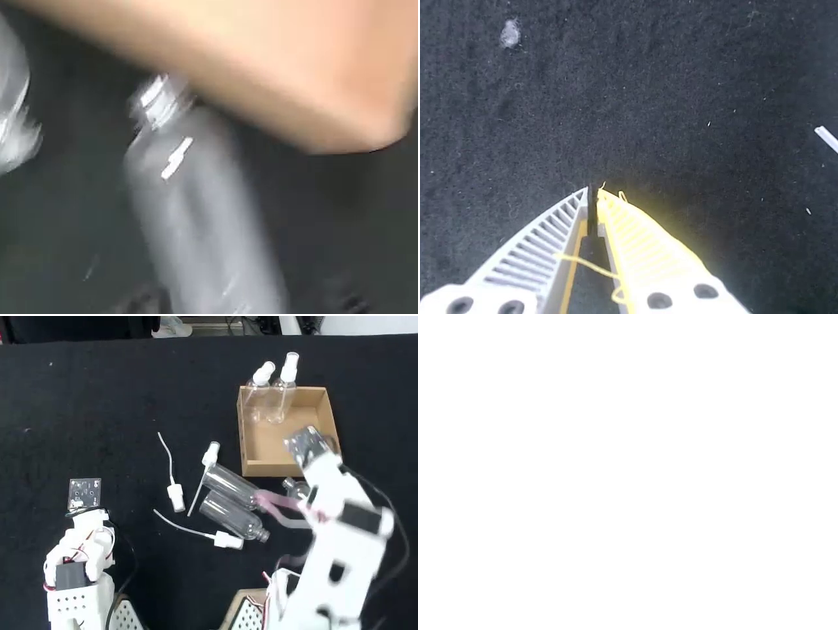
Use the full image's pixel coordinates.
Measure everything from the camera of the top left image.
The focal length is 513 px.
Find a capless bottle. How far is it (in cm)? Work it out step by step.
Pixel: (203, 244)
Endpoints: (144, 235), (252, 197)
Span in pixels = sqrt((252 - 144)^2 + (235 - 197)^2) = 114 px
Real span ≈ 5.2 cm
Depth = focal length * real span / span in pixels = 513 * 5.2 / 114 = 23.4 cm
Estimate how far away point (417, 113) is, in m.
0.266
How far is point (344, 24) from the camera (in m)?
0.233
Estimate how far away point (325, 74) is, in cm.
22.9
